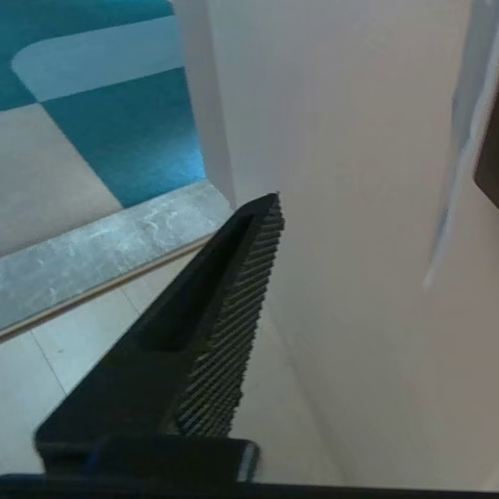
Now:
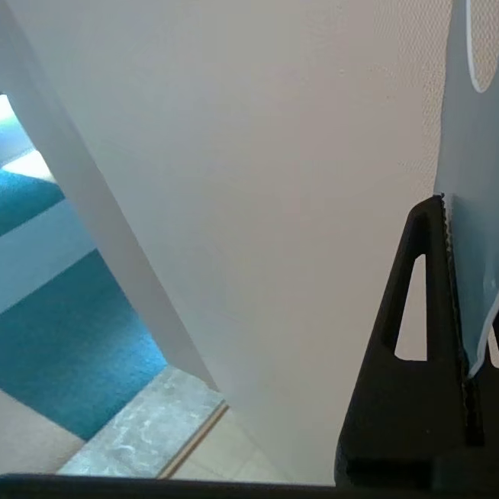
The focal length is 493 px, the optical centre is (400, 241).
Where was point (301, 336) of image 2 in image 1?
[296, 138]
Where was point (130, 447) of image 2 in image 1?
[155, 225]
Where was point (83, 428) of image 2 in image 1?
[125, 199]
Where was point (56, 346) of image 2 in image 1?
[125, 131]
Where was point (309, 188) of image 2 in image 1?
[321, 5]
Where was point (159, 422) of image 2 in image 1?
[183, 217]
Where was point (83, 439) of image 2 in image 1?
[123, 206]
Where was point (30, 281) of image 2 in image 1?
[121, 73]
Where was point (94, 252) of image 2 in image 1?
[180, 68]
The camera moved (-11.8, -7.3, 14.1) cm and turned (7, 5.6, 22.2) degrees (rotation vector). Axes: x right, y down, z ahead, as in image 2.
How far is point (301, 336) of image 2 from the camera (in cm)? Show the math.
Same point in image 1: (296, 138)
Lens distortion: small
Corrected for the turn = (296, 138) rotated by (-7, -5.6, -22.2) degrees = (227, 253)
Shift in y = 253 - 336 = -83 px
Pixels from centre = 253 - 241 = 12 px
Depth = (focal length × move down - pixels from centre × move ahead) / shift = (493 × (-7.3) - 12 × 14.1) / (-83) = (-3598.9 - 169.2) / (-83) = -3768.1 / (-83) = 45.4 cm
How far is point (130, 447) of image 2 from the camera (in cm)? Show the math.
Same point in image 1: (155, 225)
Lens distortion: small
Corrected for the turn = (155, 225) rotated by (-7, -5.6, -22.2) degrees = (114, 395)
Shift in y = 395 - 447 = -52 px
Pixels from centre = 395 - 241 = 154 px
Depth = (focal length × move down - pixels from centre × move ahead) / shift = (493 × (-7.3) - 154 × 14.1) / (-52) = (-3598.9 - 2171.4) / (-52) = -5770.3 / (-52) = 111.0 cm
